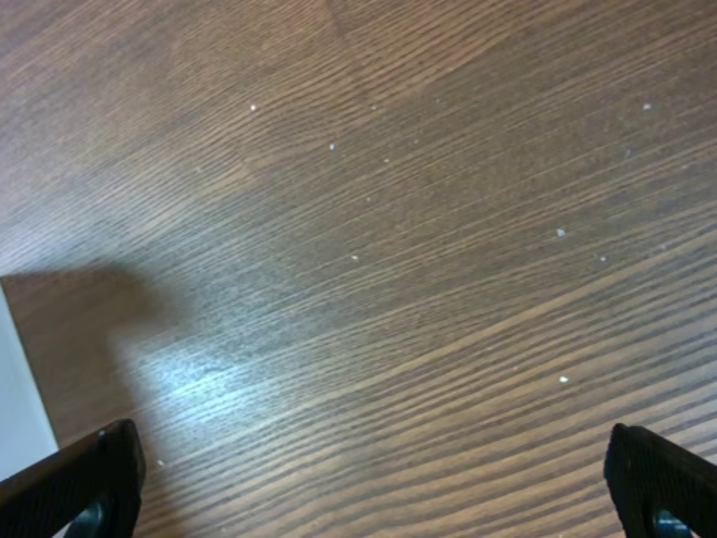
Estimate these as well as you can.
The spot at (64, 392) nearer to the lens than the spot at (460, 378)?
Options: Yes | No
No
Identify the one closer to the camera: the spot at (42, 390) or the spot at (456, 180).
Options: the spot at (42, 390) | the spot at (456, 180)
the spot at (456, 180)
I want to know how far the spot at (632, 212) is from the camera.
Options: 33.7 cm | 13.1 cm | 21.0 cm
21.0 cm
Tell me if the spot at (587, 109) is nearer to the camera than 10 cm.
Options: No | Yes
No
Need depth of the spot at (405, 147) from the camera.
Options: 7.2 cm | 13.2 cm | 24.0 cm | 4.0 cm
24.0 cm
